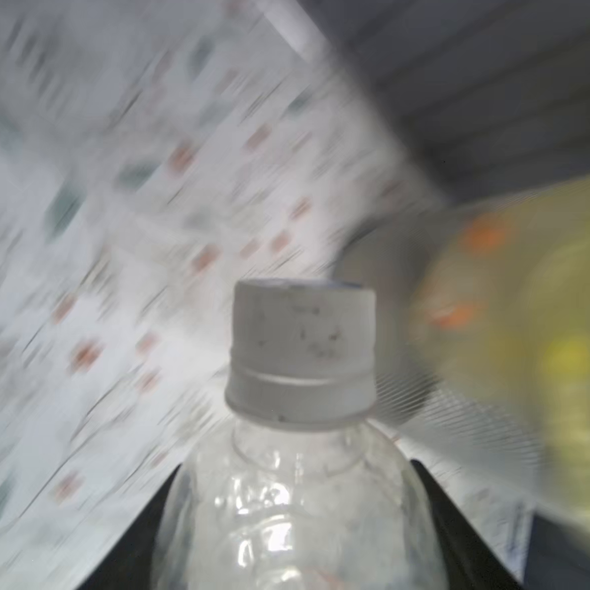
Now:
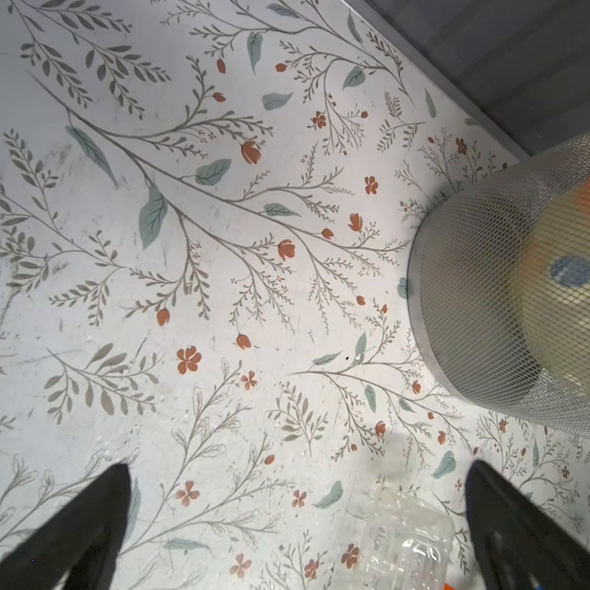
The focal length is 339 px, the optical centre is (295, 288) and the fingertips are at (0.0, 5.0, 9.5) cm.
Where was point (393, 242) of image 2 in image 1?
[316, 264]
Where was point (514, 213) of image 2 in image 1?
[421, 255]
